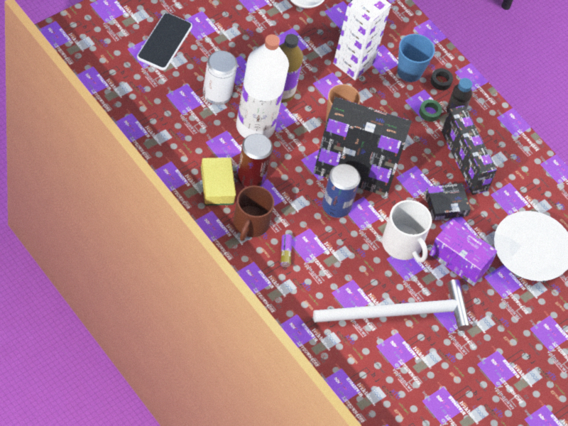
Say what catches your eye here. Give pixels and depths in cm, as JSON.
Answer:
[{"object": "box", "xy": [361, 35], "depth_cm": 382.4}]

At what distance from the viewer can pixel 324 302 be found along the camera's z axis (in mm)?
3626

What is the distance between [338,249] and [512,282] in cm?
38.4

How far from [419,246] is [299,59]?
49.4 centimetres

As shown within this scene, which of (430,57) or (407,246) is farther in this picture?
(430,57)

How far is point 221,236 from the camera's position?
3679mm

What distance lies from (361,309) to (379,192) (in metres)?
0.313

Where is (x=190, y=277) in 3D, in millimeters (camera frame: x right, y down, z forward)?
(-200, 139, 3670)

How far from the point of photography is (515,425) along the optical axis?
352.9 centimetres

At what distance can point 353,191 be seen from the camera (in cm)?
366.2

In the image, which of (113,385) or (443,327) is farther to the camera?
(113,385)

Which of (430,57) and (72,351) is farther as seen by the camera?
(72,351)

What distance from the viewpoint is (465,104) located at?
388.3cm

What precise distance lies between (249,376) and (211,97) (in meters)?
0.639

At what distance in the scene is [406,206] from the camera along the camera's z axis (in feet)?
12.090

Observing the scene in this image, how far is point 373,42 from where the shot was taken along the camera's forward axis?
3.871m

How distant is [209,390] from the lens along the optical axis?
3911 mm

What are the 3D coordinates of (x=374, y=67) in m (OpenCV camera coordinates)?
(0.210, -0.337, 3.975)
